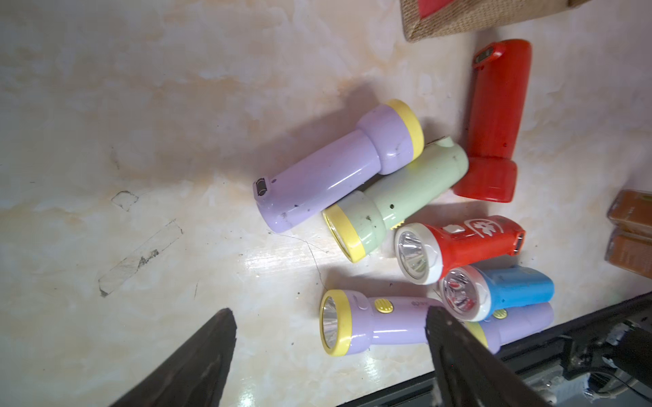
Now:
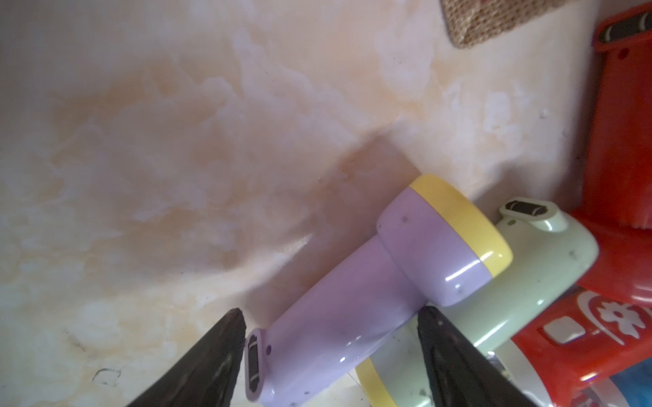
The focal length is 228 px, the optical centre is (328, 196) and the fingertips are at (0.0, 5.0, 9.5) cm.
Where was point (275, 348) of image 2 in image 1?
[278, 180]
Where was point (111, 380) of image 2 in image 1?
[127, 204]
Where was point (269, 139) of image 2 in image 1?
[300, 54]
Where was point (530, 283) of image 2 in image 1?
[432, 169]
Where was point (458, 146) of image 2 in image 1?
[403, 97]
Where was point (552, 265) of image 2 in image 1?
[443, 161]
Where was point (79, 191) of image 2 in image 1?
[171, 43]
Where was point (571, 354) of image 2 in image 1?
[455, 238]
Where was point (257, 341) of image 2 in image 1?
[265, 179]
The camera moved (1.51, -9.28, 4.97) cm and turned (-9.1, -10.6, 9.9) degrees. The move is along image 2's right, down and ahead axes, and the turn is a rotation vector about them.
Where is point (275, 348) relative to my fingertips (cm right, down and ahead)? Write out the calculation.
Same point in image 1: (278, 180)
Lens distortion: small
With the camera's turn undone = (278, 180) rotated by (9.1, 10.6, -9.9) degrees = (315, 149)
Shift in y = 149 - 348 = -199 px
Pixels from centre = 149 - 196 = -47 px
Depth = (focal length × move down - pixels from centre × move ahead) / shift = (228 × (-9.28) - (-47) × 4.97) / (-199) = (-2115.84 - (-233.59)) / (-199) = -1882.25 / (-199) = 9.5 cm
Right of the camera ≈ -2.2 cm
Down from the camera ≈ 6.0 cm
From the fingertips = (right, down, depth) - fingertips = (-2.2, 6.0, 9.5) - (0.0, 5.0, 9.5) = (-2.2, 1.0, 0.0) cm
Between the fingers? maybe
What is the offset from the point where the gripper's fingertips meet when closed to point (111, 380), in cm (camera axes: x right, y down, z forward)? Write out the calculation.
Same point in image 1: (127, 204)
Lens distortion: small
With the camera's turn undone = (127, 204) rotated by (9.1, 10.6, -9.9) degrees = (193, 196)
Shift in y = 196 - 380 = -184 px
Pixels from centre = 196 - 196 = 0 px
Depth = (focal length × move down - pixels from centre × move ahead) / shift = (228 × (-9.28) - 0 × 4.97) / (-184) = (-2115.84 - 0) / (-184) = -2115.84 / (-184) = 11.5 cm
Right of the camera ≈ -11.0 cm
Down from the camera ≈ 8.8 cm
From the fingertips = (right, down, depth) - fingertips = (-11.0, 8.8, 11.5) - (0.0, 5.0, 9.5) = (-11.0, 3.8, 2.0) cm
Between the fingers? no
